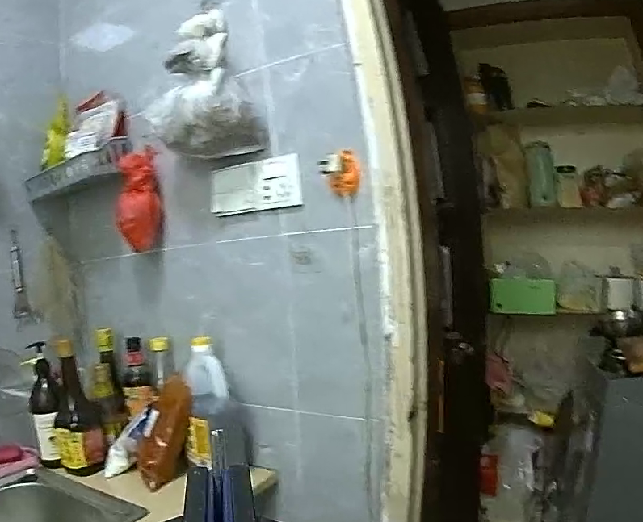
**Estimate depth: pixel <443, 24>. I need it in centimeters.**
About 149.1cm.

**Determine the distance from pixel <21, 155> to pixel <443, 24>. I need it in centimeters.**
About 131.9cm, straight-line.

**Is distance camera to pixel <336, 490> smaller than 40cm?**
No.

